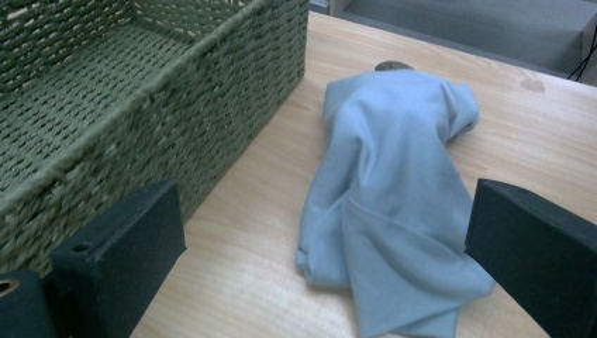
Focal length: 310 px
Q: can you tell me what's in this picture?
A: a crumpled light blue cloth lies on a light wooden surface beside a green woven basket, with dark gripper fingers open at the left and right edges.
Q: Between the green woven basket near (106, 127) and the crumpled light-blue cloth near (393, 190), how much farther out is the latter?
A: 43 millimeters.
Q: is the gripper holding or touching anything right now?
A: no, nothing
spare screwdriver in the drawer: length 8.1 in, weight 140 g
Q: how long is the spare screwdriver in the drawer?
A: 8.1 in
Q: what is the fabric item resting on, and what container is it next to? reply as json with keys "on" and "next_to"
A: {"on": "light wooden surface", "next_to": "green woven basket"}
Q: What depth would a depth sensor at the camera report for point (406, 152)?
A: 182 millimeters.
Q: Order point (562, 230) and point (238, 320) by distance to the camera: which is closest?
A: Point (562, 230).
